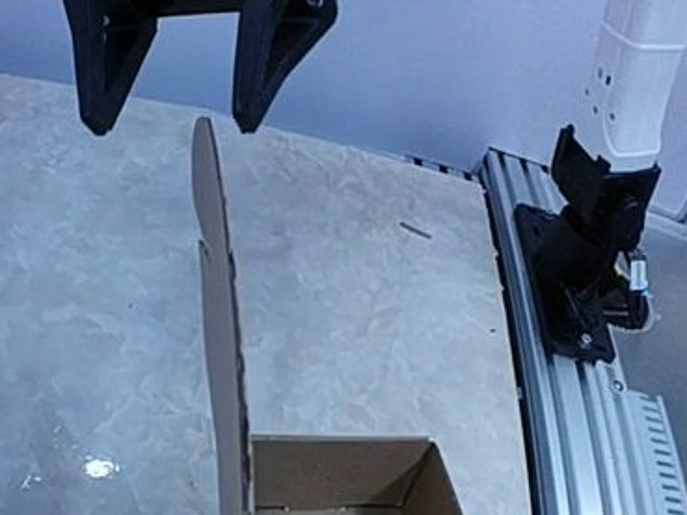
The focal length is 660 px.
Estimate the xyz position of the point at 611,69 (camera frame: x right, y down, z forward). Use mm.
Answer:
(196, -138, 441)

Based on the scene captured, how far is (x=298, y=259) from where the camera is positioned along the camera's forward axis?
52.0cm

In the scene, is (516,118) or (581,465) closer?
(581,465)

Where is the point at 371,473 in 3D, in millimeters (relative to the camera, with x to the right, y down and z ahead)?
(15, 102, 301)

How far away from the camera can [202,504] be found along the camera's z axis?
1.117 feet

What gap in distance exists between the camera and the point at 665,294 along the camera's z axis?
0.64 meters

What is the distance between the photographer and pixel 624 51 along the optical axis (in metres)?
0.42

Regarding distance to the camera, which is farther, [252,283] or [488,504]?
[252,283]

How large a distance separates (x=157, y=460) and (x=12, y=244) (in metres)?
0.21

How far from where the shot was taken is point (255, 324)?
455 mm

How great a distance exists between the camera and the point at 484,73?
2.333ft

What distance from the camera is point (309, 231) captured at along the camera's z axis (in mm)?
551

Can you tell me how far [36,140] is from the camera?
552 mm

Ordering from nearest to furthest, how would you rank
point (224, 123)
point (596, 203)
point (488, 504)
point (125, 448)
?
1. point (125, 448)
2. point (488, 504)
3. point (596, 203)
4. point (224, 123)

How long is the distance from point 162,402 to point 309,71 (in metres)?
0.45

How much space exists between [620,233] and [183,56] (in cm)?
47.6

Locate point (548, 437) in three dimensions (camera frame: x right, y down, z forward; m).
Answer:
(0.151, 0.126, 0.450)

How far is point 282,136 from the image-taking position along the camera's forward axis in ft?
2.16

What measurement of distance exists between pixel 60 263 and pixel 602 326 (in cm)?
44.8

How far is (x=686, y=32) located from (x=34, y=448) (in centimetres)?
50.1

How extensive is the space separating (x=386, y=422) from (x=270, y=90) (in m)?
0.27

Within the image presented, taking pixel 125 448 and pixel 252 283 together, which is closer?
pixel 125 448

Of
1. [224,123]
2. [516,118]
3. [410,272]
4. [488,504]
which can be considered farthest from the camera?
[516,118]
